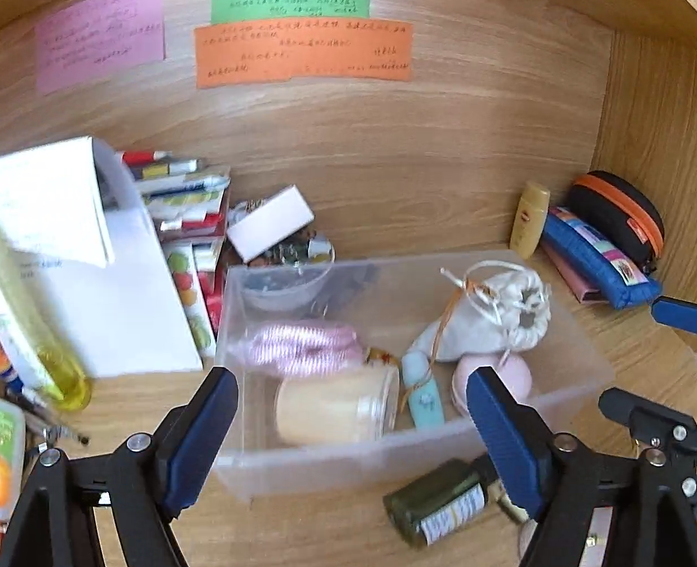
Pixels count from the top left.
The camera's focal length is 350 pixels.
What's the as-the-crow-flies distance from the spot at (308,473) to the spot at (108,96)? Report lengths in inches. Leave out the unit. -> 14.0
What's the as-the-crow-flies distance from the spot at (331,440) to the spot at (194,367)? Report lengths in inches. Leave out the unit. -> 6.3
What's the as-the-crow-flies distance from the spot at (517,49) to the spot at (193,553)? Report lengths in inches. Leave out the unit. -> 22.0
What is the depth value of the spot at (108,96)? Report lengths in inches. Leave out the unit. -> 9.3
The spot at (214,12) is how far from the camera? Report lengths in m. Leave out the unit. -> 0.223
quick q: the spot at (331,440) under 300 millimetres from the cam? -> Yes
